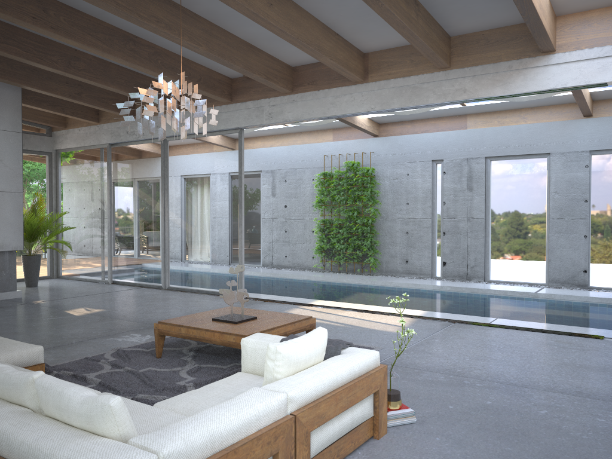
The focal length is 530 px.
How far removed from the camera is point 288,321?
16.0 feet

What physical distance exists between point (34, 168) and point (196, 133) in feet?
27.0

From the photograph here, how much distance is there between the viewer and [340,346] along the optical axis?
3.17 m

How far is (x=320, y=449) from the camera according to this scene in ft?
8.63

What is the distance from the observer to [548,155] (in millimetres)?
9860

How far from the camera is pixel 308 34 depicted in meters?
5.97

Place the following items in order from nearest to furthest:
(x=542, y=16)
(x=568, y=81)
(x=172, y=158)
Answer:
(x=542, y=16) → (x=568, y=81) → (x=172, y=158)

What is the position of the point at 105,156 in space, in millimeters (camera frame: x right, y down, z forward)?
(-3923, -1433, 10370)

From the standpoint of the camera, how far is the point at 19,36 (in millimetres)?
6781

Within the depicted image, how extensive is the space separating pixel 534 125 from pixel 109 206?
827 cm

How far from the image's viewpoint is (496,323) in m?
6.58

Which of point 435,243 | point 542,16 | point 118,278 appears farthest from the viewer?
point 435,243

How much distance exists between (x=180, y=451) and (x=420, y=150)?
33.0ft

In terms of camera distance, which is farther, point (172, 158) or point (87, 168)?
point (87, 168)

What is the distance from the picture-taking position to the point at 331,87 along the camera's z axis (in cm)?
741

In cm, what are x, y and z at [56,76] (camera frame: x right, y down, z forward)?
(-398, -244, 844)

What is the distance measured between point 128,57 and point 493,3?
14.5ft

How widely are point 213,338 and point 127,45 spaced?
4.25m

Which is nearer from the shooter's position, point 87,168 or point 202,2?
point 202,2

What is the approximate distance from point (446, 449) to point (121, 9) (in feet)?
16.1

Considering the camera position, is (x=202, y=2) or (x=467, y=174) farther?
(x=467, y=174)

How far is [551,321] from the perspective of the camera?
695cm

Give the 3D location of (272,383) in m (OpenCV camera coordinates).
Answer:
(-0.16, 0.75, 2.56)
